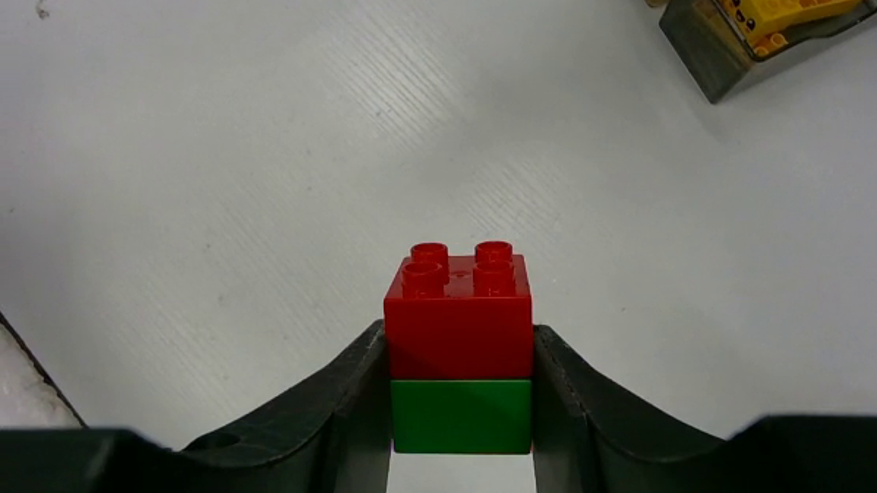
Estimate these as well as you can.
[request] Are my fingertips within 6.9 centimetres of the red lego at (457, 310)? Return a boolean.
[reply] True
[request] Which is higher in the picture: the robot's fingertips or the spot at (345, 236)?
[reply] The spot at (345, 236)
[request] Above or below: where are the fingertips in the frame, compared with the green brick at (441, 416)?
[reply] Above
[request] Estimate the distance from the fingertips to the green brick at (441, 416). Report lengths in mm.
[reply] 26
